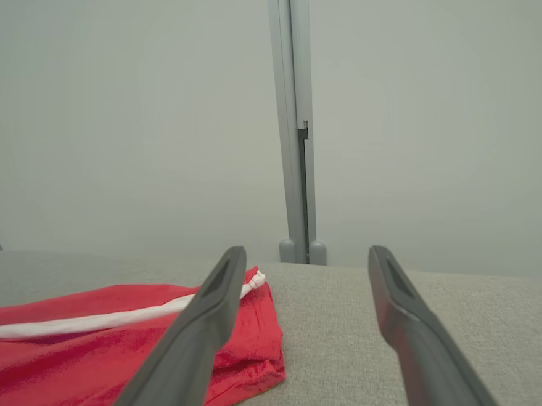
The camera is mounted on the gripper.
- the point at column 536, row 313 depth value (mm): 248
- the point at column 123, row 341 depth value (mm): 234
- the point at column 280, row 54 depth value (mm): 584
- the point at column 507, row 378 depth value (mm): 187
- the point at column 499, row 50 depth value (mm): 469
